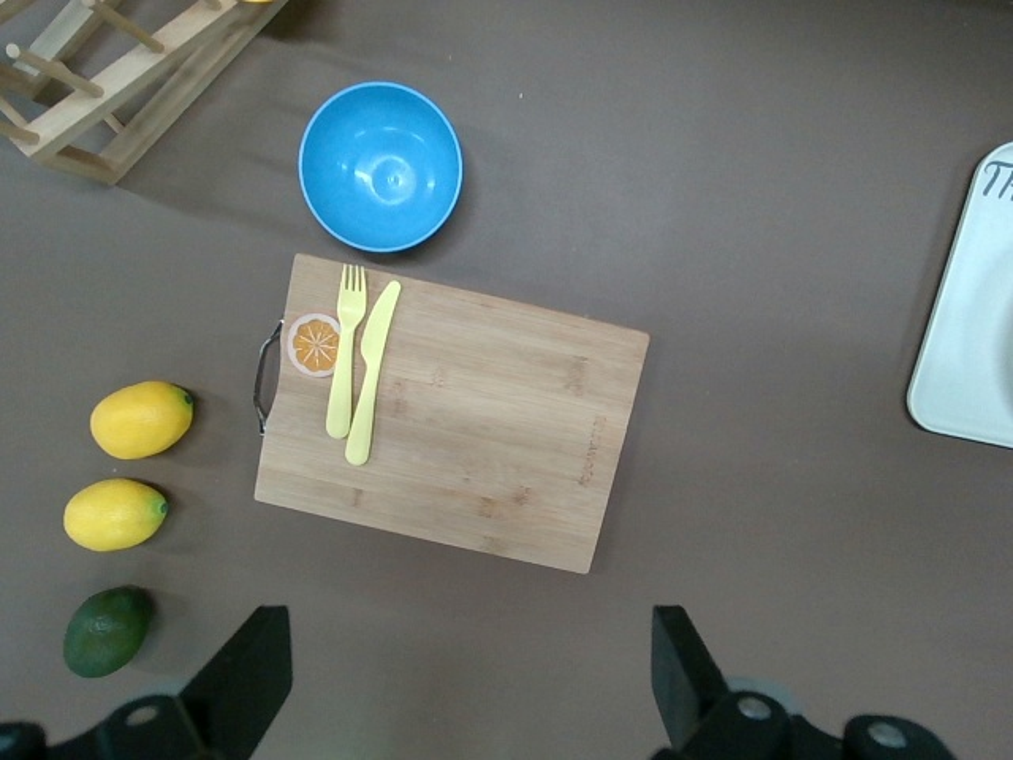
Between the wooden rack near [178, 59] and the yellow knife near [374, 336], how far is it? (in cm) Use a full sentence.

The straight-line distance between the yellow knife near [374, 336] and the wooden rack near [178, 59] is 27.0 cm.

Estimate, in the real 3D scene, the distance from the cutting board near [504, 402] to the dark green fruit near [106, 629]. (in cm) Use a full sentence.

Going straight from the cutting board near [504, 402] to the dark green fruit near [106, 629] covers 42.0 cm.

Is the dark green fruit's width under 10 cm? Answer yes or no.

Yes

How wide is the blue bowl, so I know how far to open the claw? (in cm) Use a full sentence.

For the blue bowl, the width is 13.2 cm.

